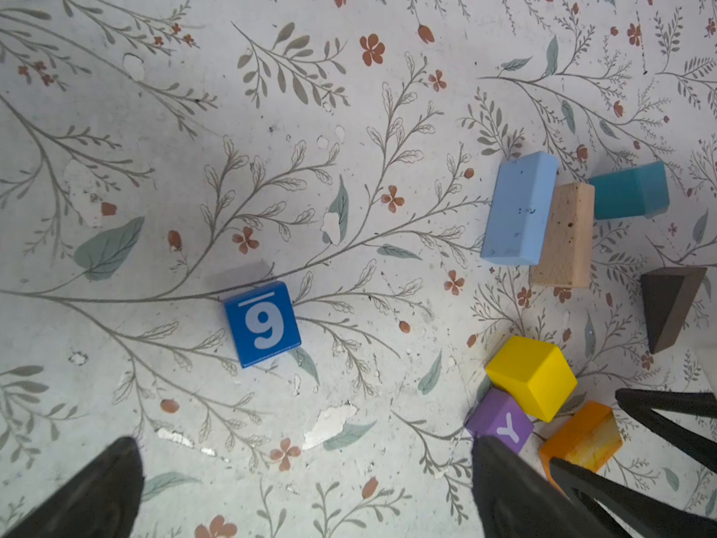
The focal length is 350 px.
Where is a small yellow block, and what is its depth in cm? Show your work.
Pixel: (528, 369)
Endpoints: (514, 398), (558, 348)
Apparent size = √((558 − 514)² + (398 − 348)²) = 67 px
Actual size ≈ 3.7 cm
Depth = focal length × actual size / apparent size = 350 × 3.7 / 67 = 19.3 cm
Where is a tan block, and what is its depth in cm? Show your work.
Pixel: (563, 269)
Endpoints: (559, 286), (564, 185)
Apparent size = √((564 − 559)² + (286 − 185)²) = 101 px
Actual size ≈ 5.9 cm
Depth = focal length × actual size / apparent size = 350 × 5.9 / 101 = 20.4 cm
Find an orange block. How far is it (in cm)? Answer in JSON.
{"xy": [587, 440], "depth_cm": 23.0}
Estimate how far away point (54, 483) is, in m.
0.15
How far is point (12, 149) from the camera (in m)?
0.14
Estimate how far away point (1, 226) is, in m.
0.14
